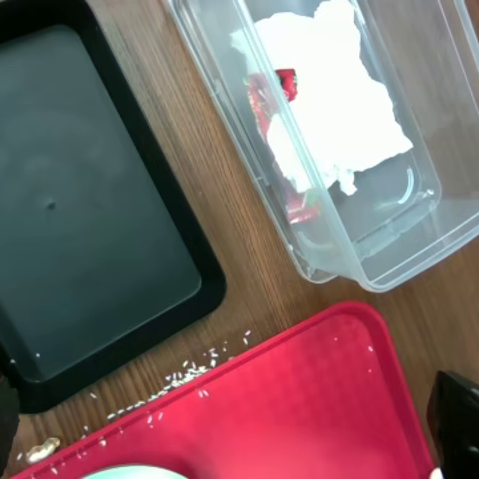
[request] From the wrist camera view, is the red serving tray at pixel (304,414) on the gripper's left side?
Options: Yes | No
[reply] No
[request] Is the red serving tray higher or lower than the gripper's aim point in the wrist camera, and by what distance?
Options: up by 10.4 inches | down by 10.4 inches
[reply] down by 10.4 inches
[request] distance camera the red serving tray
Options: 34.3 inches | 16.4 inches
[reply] 16.4 inches
